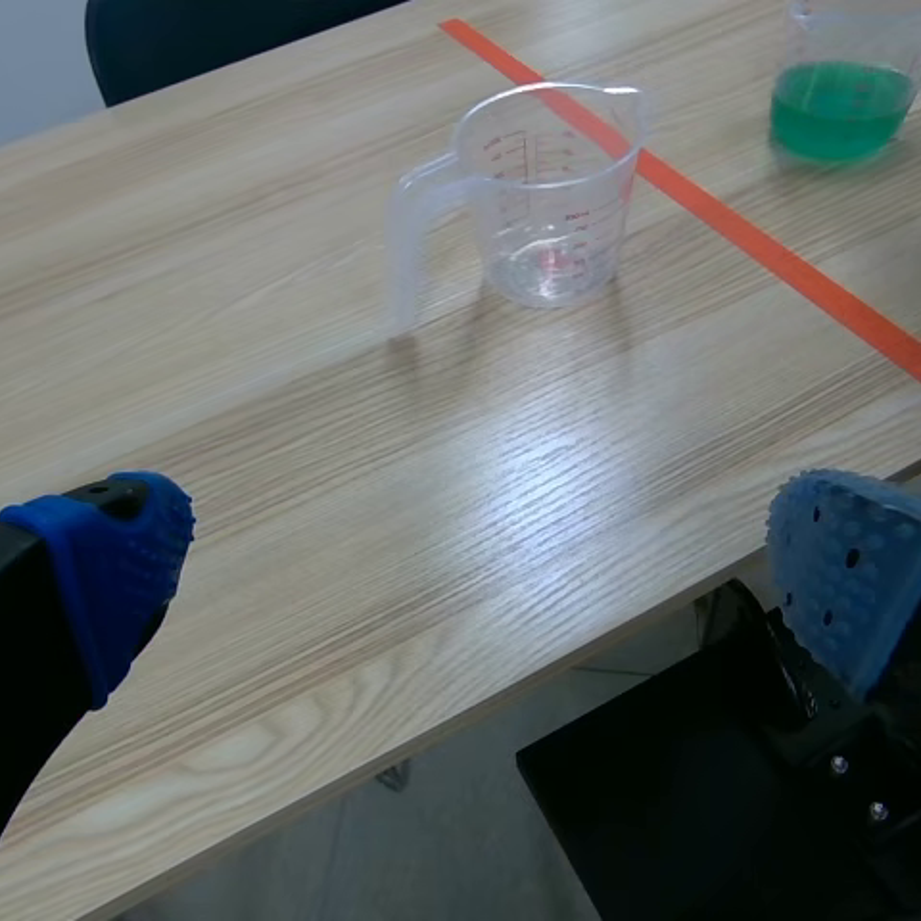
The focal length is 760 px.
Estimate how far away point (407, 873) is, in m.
0.917
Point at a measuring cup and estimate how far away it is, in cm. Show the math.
Pixel: (543, 187)
Edge pixels: (390, 214), (629, 195)
Size in pixels = √((629 − 390)² + (214 − 195)²) = 240 px
Actual size ≈ 11.5 cm
Depth = focal length × actual size ÷ size in pixels = 760 × 11.5 ÷ 240 = 36.4 cm
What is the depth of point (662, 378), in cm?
37.0
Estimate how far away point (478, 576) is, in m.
0.318
